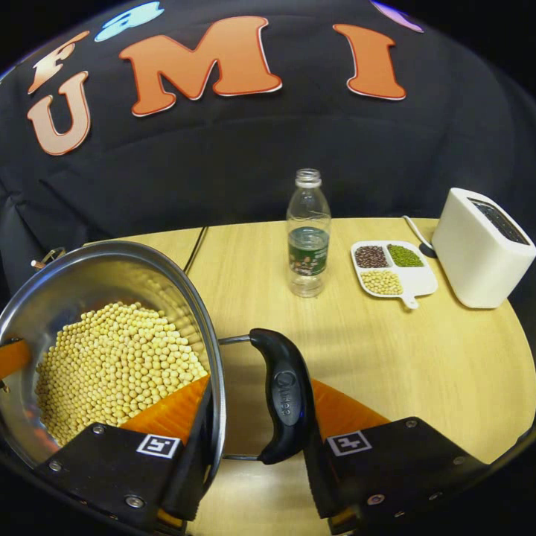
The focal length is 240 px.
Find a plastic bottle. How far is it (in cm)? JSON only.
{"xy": [310, 214], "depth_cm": 29.1}
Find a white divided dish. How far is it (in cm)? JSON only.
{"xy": [418, 281], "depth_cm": 36.6}
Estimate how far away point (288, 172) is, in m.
0.54
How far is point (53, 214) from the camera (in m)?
0.65
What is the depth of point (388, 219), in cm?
55.8
